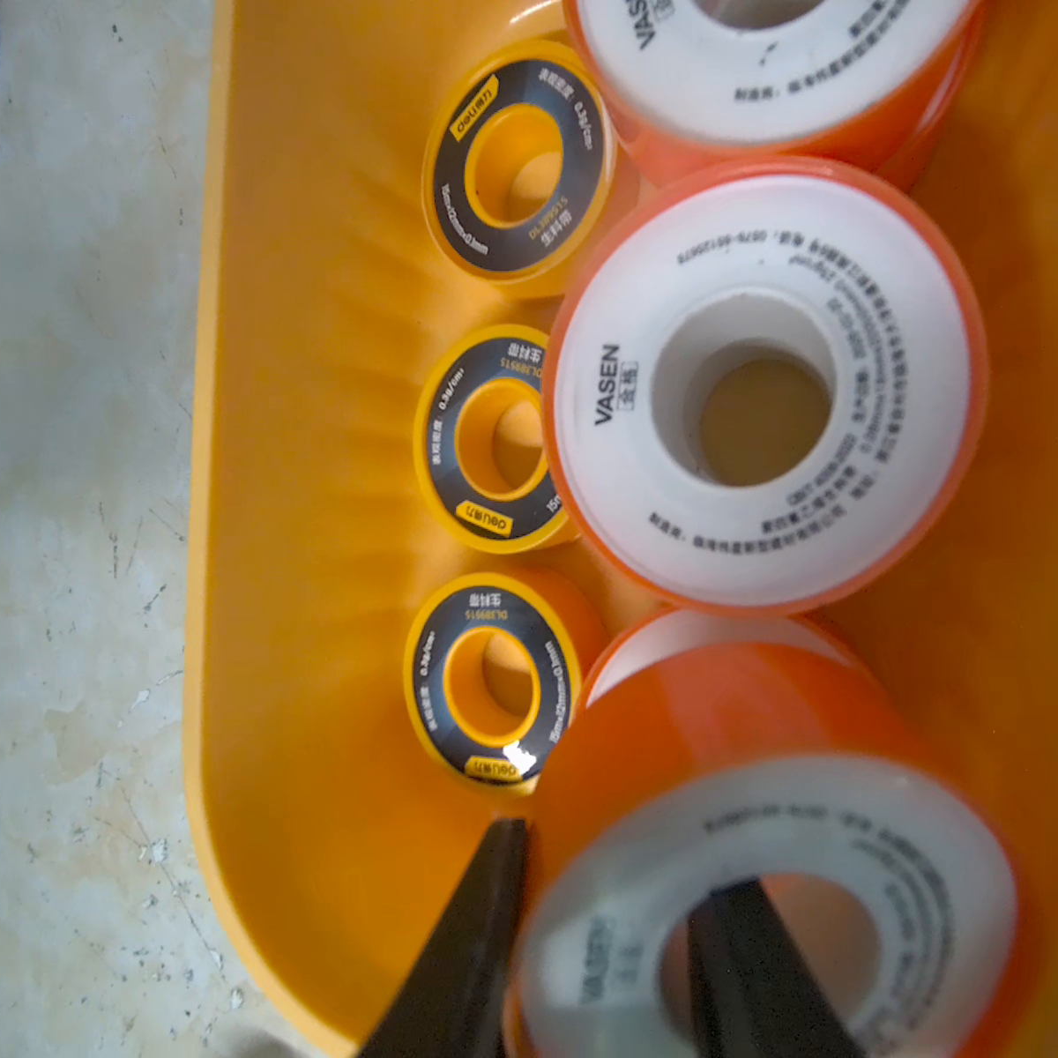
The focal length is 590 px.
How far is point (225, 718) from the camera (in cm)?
12.4
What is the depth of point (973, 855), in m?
0.071
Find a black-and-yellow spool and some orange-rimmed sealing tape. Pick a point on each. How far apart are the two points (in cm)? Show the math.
Black-and-yellow spool: at (486, 479), depth ≈ 15.1 cm
Orange-rimmed sealing tape: at (503, 641), depth ≈ 14.9 cm
Offset in the image plane ≈ 3.8 cm
Depth offset = 15.1 − 14.9 = 0.2 cm
Total distance = √(offset in the image plane² + depth offset²) = √(3.8² + 0.2²) = 3.8 cm
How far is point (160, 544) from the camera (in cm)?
22.6
